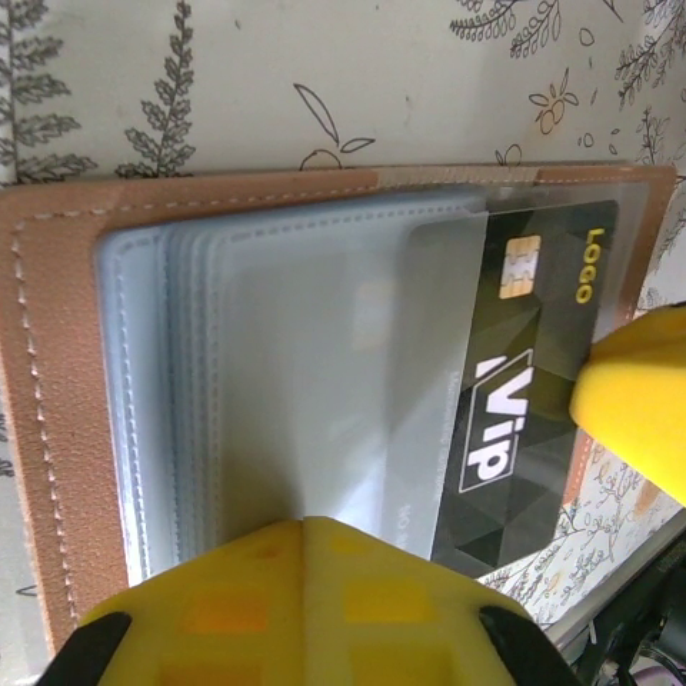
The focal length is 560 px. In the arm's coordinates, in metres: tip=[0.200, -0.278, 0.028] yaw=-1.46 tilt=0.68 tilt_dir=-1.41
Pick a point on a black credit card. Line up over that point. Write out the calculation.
Black credit card: at (510, 429)
Where the gripper would land: (254, 503)
Offset right in the image ~ 0.053 m
Offset up in the image ~ 0.005 m
Image right, in the arm's axes = (cos(yaw), sin(yaw)) = (cos(-1.46), sin(-1.46)) = (0.111, -0.994)
Image up, in the arm's axes = (-sin(yaw), cos(yaw)) = (0.994, 0.111)
Move = offset right * image right + offset up * image up = 0.053 * (0.111, -0.994) + 0.005 * (0.994, 0.111) = (0.011, -0.052) m
Target = tip + move = (0.200, -0.278) + (0.011, -0.052) = (0.211, -0.330) m
Distance to move = sqrt(0.011**2 + (-0.052)**2) = 0.053 m
Lined up before the move (within 0.02 m)? 0.053 >= 0.02, so no
